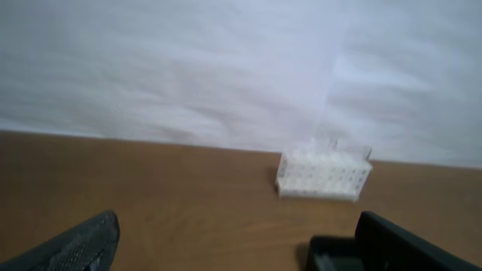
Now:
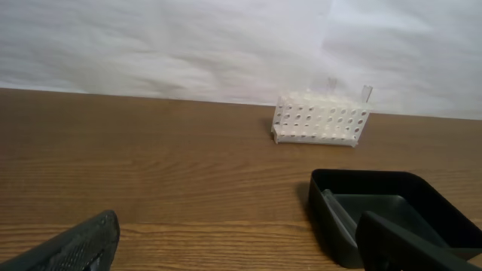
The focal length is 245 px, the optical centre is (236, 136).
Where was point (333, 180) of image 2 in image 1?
[331, 245]
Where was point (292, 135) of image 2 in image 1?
[295, 190]
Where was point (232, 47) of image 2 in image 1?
[241, 100]
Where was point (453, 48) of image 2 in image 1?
[452, 104]
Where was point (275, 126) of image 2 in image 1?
[279, 179]
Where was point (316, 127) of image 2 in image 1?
[318, 184]
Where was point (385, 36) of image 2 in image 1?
[386, 93]
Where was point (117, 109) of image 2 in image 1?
[132, 156]
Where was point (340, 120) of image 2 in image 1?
[340, 178]
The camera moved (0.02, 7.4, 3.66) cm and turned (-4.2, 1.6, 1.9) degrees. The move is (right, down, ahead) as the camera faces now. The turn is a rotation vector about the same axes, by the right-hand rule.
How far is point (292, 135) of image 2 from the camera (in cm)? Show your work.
Same point in image 1: (295, 190)
Lens distortion: small
Without the rotation = (295, 190) rotated by (4.2, -1.6, -1.9) degrees = (289, 169)
Shift in y = 169 - 135 = 34 px
Pixels from centre = 169 - 136 = 33 px
Depth = (focal length * move down - pixels from centre * move ahead) / shift = (245 * 7.4 - 33 * 3.66) / 34 = (1813 - 120.78) / 34 = 1692.22 / 34 = 49.8 cm
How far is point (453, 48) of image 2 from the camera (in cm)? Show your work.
Same point in image 1: (452, 104)
Lens distortion: small
Without the rotation = (452, 104) rotated by (4.2, -1.6, -1.9) degrees = (441, 80)
Shift in y = 80 - 48 = 32 px
Pixels from centre = 80 - 136 = -56 px
Depth = (focal length * move down - pixels from centre * move ahead) / shift = (245 * 7.4 - (-56) * 3.66) / 32 = (1813 - (-204.96)) / 32 = 2017.96 / 32 = 63.1 cm
